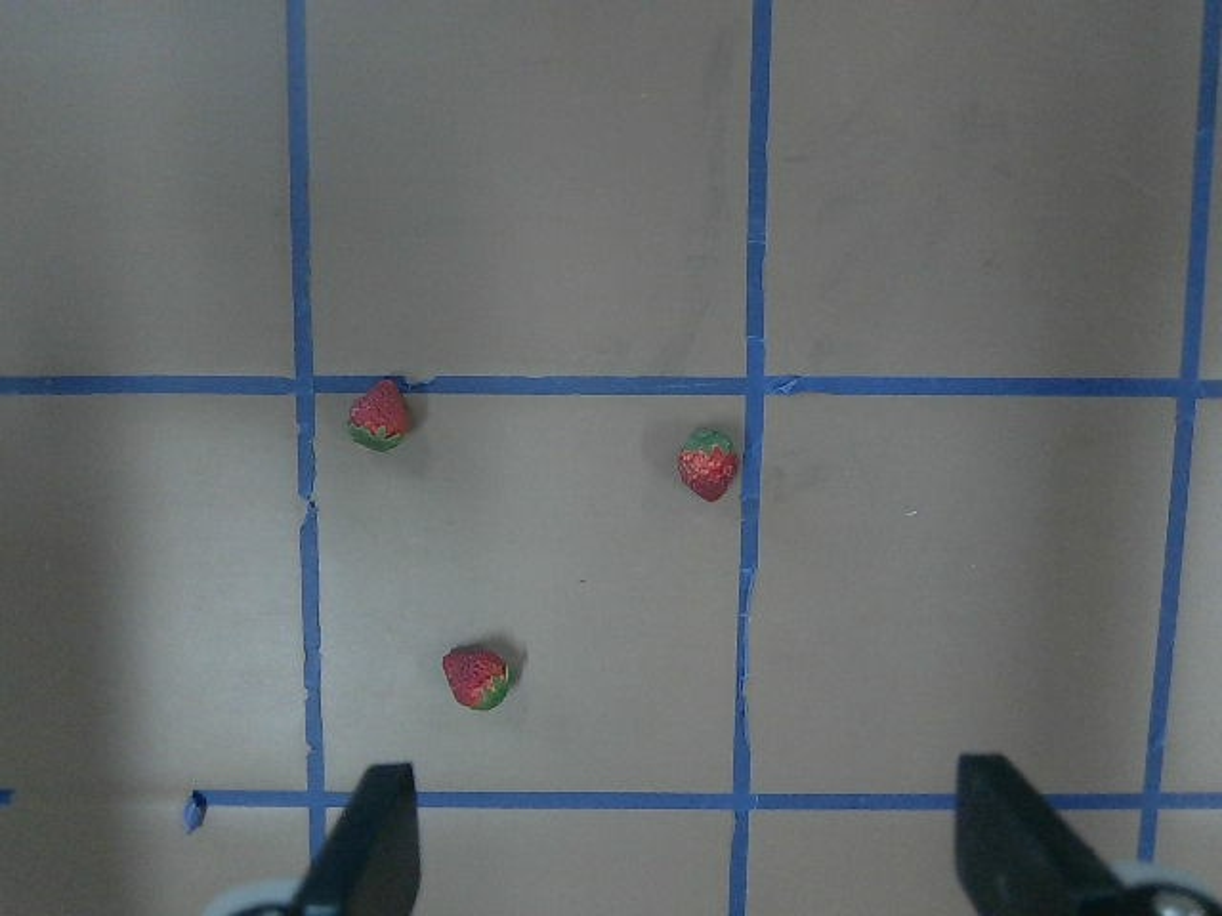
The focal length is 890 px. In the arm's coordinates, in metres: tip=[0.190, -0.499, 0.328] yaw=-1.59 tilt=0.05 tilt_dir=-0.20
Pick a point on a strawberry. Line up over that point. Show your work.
Strawberry: at (707, 457)
Where the gripper would land: (637, 534)
Error right in the image ≈ 0.036 m
Error up in the image ≈ 0.043 m
Image right, in the arm's axes = (cos(yaw), sin(yaw)) = (cos(-1.59), sin(-1.59)) = (-0.019, -1.000)
Image up, in the arm's axes = (-sin(yaw), cos(yaw)) = (1.000, -0.019)
Move = error right × image right + error up × image up = 0.036 × (-0.019, -1.000) + 0.043 × (1.000, -0.019) = (0.042, -0.037) m
Target = tip + move = (0.190, -0.499) + (0.042, -0.037) = (0.232, -0.536) m
Distance to move = √(0.042² + (-0.037)²) = 0.056 m
Already lined up (within 0.02 m)? 0.056 ≥ 0.02, so no
